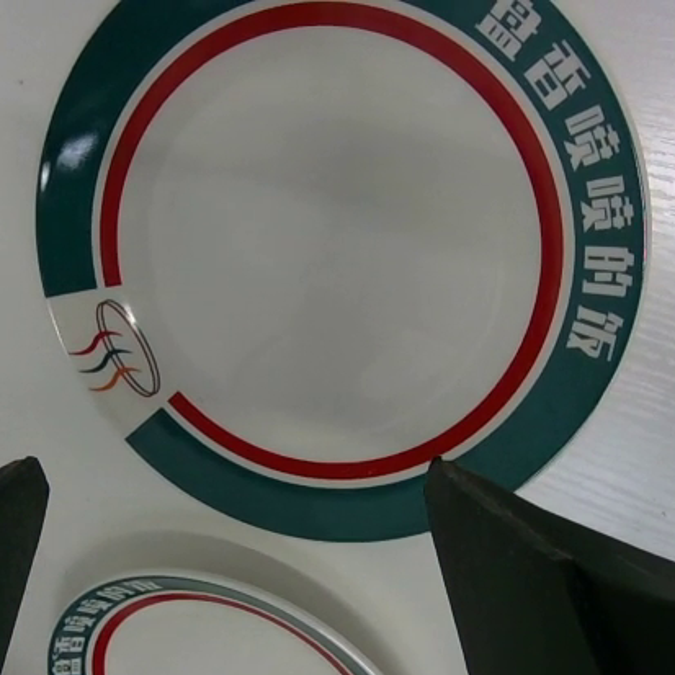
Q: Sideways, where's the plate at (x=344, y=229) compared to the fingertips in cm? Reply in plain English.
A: Close to 3.5 centimetres right.
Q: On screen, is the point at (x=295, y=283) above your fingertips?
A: Yes.
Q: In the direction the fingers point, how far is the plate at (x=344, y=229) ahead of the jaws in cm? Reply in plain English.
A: 9.6 centimetres ahead.
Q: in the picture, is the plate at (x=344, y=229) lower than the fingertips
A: No.
